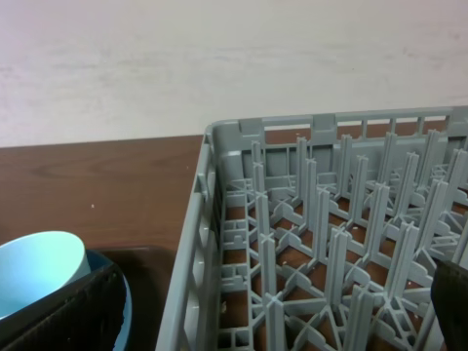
### How far are the pincers' tips from the blue cup at (x=20, y=268)? In inches, please. Number only.
9.1

